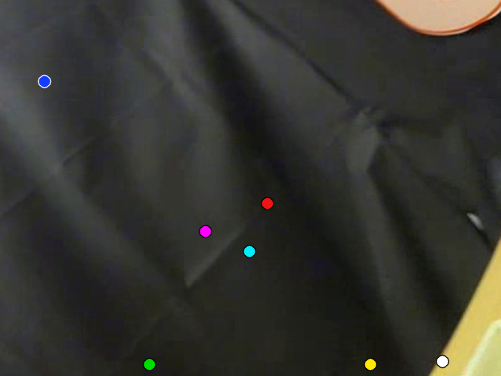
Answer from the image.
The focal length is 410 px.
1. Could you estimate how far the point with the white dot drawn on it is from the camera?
It's about 0.553 m away.
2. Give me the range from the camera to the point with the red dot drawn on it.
About 0.935 m.
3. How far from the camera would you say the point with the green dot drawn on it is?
0.732 m or so.
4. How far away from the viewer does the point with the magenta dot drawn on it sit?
I'd say 0.876 m.
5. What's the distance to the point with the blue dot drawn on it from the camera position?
Depth: 0.890 m.
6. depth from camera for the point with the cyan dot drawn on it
It's roughly 0.888 m from the lens.
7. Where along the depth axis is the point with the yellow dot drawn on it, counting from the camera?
Maybe 0.884 m.
